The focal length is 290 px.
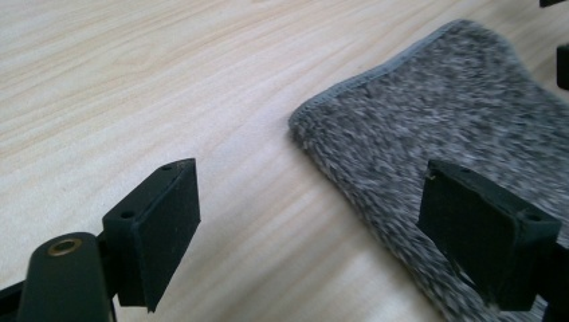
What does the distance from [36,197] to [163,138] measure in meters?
0.053

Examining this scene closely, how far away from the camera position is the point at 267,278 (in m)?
0.116

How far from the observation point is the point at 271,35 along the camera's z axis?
16.6 cm

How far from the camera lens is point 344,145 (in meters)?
0.139

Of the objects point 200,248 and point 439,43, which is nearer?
point 200,248

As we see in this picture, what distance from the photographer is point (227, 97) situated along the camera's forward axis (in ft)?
0.478

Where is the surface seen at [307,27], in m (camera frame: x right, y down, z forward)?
(0.014, -0.079, 0.172)

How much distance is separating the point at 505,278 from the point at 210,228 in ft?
0.319

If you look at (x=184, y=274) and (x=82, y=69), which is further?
(x=82, y=69)

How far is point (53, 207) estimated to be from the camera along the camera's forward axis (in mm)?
115

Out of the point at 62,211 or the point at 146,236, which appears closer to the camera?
the point at 146,236

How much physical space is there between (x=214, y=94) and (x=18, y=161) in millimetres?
87

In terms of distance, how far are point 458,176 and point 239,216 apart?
0.269 feet

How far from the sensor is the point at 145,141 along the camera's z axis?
0.430ft

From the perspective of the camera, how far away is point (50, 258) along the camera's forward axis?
0.056 metres

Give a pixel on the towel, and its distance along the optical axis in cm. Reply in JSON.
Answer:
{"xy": [430, 126], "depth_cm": 15.1}

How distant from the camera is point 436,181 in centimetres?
8.6

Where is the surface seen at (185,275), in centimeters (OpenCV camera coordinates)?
(-3.8, 4.4, 11.2)
